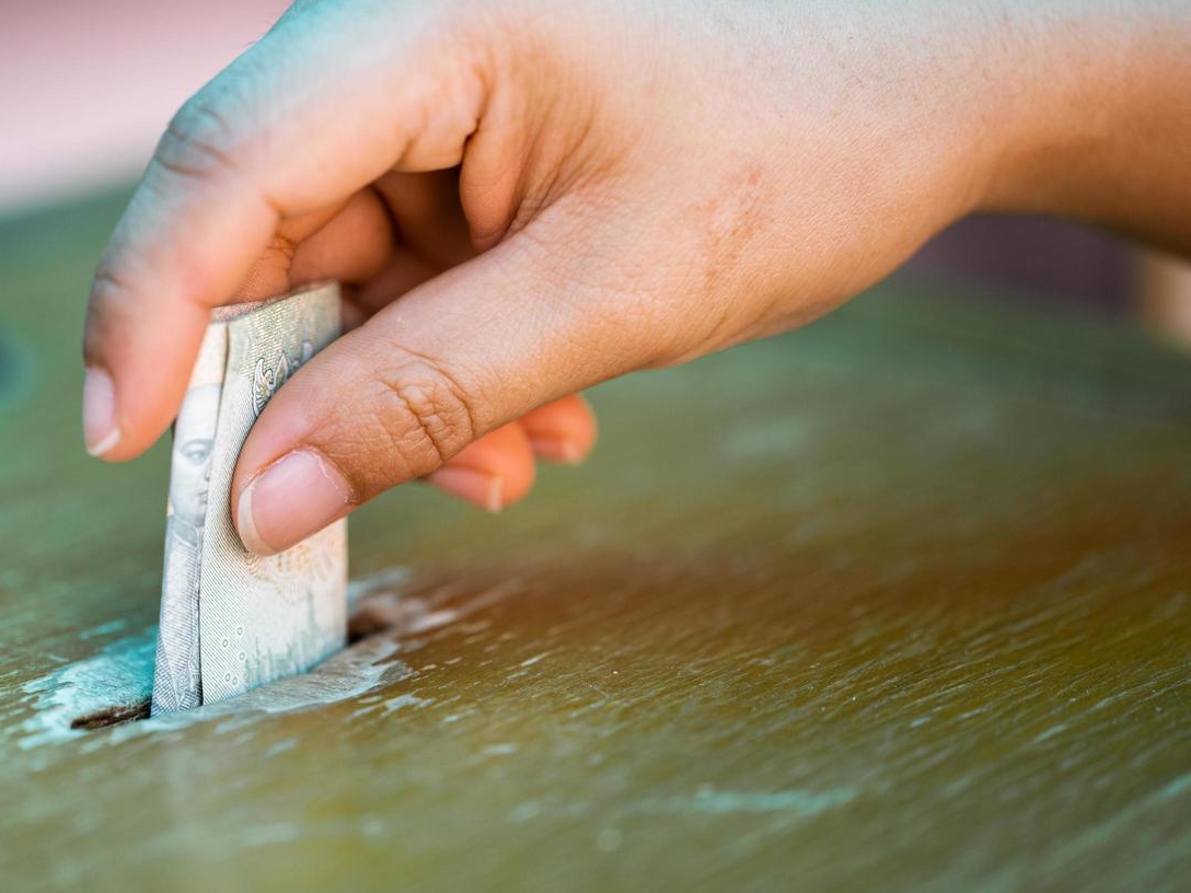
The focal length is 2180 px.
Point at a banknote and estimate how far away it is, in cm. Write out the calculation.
Position in the image: (204, 545)
Edge pixels: (229, 696), (258, 303)
Apparent span = sqrt((258 - 229)^2 + (696 - 303)^2) = 394 px
Actual span: about 6.3 cm
Depth = focal length * actual span / apparent span = 2180 * 6.3 / 394 = 34.9 cm
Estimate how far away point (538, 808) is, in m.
0.300
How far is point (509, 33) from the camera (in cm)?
33.9
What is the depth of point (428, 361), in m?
0.352
